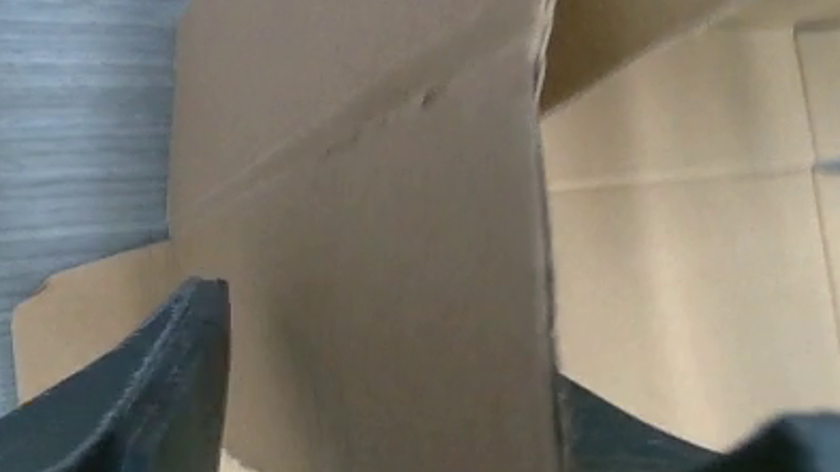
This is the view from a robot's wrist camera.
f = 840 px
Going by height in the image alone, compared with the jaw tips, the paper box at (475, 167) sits higher.
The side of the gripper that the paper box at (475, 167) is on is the right.
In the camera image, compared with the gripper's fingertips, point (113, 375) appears lower.
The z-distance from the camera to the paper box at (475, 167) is 3.4 inches.
